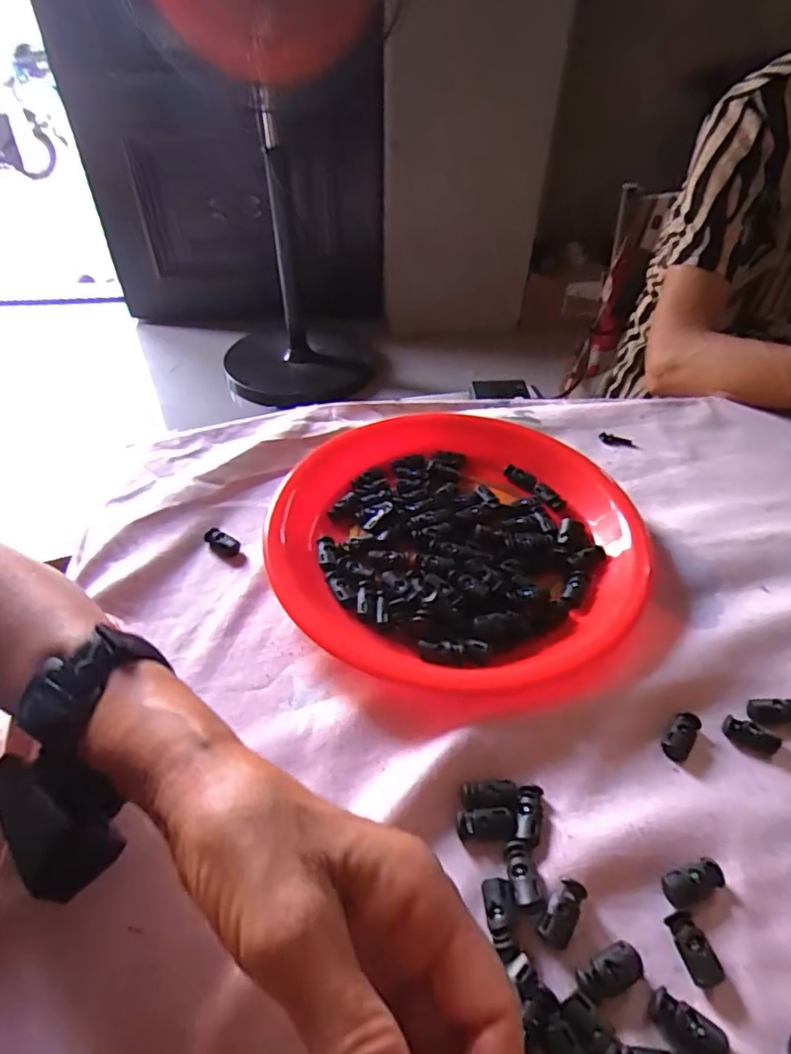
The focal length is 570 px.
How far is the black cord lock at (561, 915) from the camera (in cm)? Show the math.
Edges: (578, 882), (546, 945)
True span ≈ 3.1 cm
Apparent span = √((578 - 546)² + (945 - 882)²) = 71 px
Depth = focal length · true span / apparent span = 570 · 3.1 / 71 = 24.9 cm
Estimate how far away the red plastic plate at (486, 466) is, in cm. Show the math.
Edges: (264, 553), (652, 553)
True span ≈ 27.9 cm
Apparent span = 652 - 264 = 388 px
Depth = focal length · true span / apparent span = 570 · 27.9 / 388 = 41.0 cm
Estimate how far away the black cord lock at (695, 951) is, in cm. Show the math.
Edges: (675, 912), (714, 987)
True span ≈ 3.6 cm
Apparent span = √((714 - 675)² + (987 - 912)²) = 85 px
Depth = focal length · true span / apparent span = 570 · 3.6 / 85 = 24.1 cm
